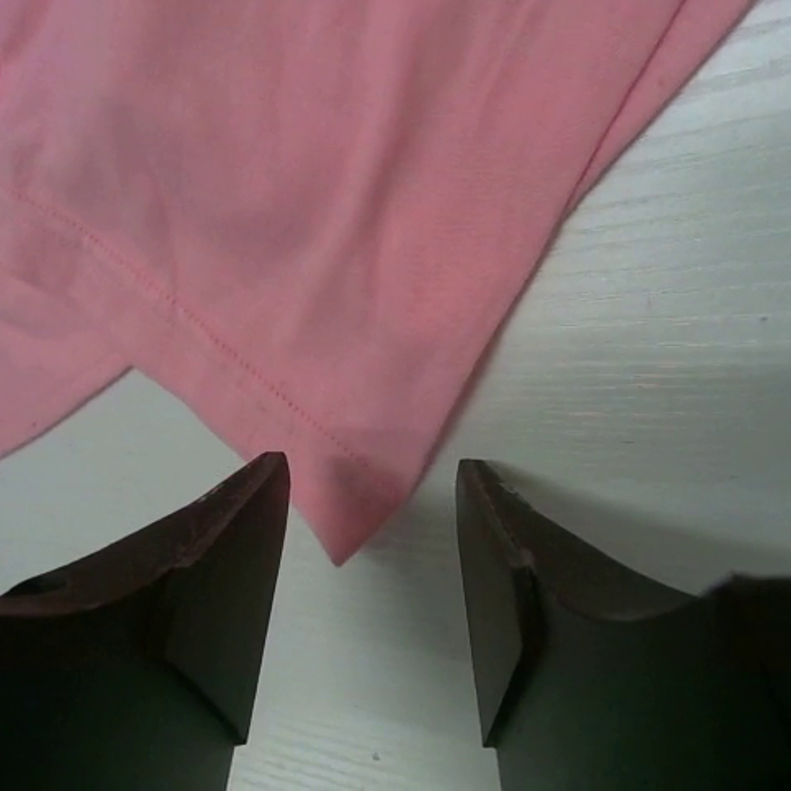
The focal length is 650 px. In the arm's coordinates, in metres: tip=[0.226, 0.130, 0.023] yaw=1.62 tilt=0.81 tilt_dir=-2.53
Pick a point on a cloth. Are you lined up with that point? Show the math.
Cloth: pixel (285, 206)
Going straight down, the gripper lands at: (395, 463)
Offset right in the picture ~ -0.030 m
Offset up in the picture ~ 0.061 m
Picture right, in the arm's axes = (cos(yaw), sin(yaw)) = (cos(1.62), sin(1.62)) = (-0.049, 0.999)
Picture up, in the arm's axes = (-sin(yaw), cos(yaw)) = (-0.999, -0.049)
Move = offset right * picture right + offset up * picture up = -0.030 * (-0.049, 0.999) + 0.061 * (-0.999, -0.049) = (-0.059, -0.033) m
Target = tip + move = (0.226, 0.130) + (-0.059, -0.033) = (0.167, 0.097) m
Distance to move = sqrt((-0.059)**2 + (-0.033)**2) = 0.068 m
Lined up (within 0.02 m)? 0.068 >= 0.02, so no
